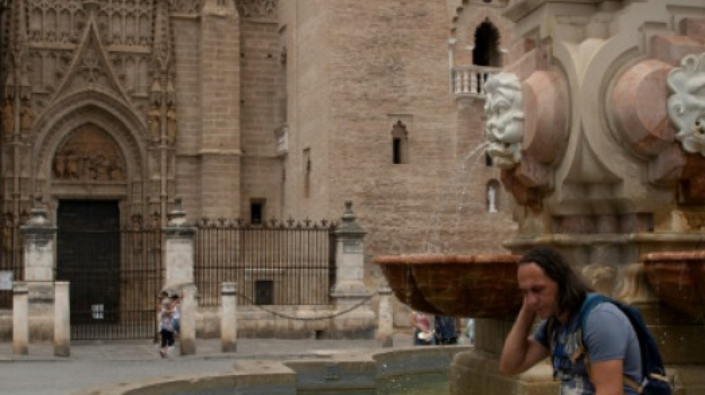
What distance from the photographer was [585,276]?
5412 millimetres

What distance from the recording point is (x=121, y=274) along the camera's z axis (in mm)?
26106

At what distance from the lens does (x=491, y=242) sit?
27274 millimetres

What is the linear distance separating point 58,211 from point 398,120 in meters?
9.40

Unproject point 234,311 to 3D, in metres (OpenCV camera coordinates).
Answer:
(-2.02, 1.95, 17.71)

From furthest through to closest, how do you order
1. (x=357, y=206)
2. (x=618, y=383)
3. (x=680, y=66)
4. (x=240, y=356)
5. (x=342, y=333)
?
(x=357, y=206) > (x=342, y=333) > (x=240, y=356) > (x=680, y=66) > (x=618, y=383)

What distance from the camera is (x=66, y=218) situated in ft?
90.4

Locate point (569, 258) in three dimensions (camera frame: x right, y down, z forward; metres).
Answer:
(1.15, 0.33, 5.65)

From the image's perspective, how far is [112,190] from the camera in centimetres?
2802

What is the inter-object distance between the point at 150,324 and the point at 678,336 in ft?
70.5

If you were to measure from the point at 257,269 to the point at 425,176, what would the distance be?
4.92 metres

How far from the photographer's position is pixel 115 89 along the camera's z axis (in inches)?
1083

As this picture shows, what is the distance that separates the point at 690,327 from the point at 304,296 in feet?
64.9

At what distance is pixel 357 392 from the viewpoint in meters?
6.90

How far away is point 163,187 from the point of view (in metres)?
27.5

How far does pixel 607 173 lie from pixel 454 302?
1020 millimetres

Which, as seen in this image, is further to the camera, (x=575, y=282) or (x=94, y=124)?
(x=94, y=124)

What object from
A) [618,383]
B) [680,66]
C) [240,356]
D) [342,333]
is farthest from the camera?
[342,333]

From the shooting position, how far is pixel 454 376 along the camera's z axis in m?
5.81

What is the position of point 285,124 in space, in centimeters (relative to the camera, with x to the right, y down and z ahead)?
(-184, -202, 2873)

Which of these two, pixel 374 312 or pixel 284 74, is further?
pixel 284 74

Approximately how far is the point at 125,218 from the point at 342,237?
8840 mm
